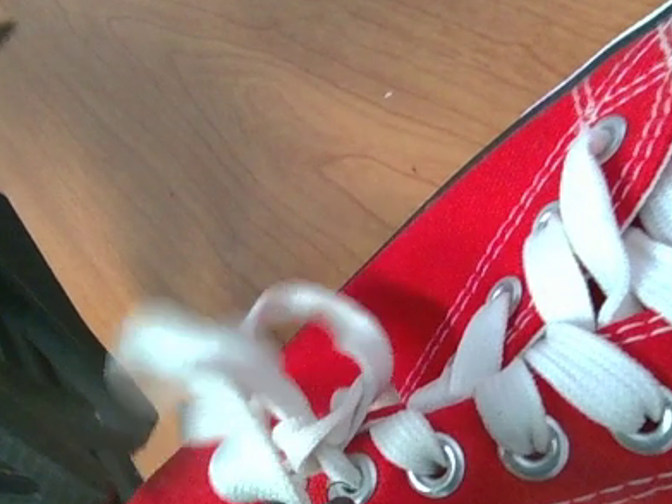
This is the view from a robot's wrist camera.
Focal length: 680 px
Operator: Range to the spot at <7, 368>? In m, please. Answer in JSON.
Robot: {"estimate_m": 0.179}
Operator: Range to the spot at <239, 135>? In m, please. Answer in JSON.
Robot: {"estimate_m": 0.243}
Operator: Range to the spot at <660, 179>? In m, please. Answer in JSON.
Robot: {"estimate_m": 0.114}
Operator: Range to the spot at <219, 28>? In m, please. Answer in JSON.
Robot: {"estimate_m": 0.266}
Operator: Range to the spot at <91, 97>? In m, please. Answer in JSON.
Robot: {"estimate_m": 0.319}
Operator: Range to the spot at <573, 269>? In m, please. Answer in JSON.
Robot: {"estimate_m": 0.112}
Operator: Estimate, in the real 3D scene, the distance from the spot at <62, 293> to the spot at <7, 368>. In m, please. Answer in JSON.
Robot: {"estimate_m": 0.029}
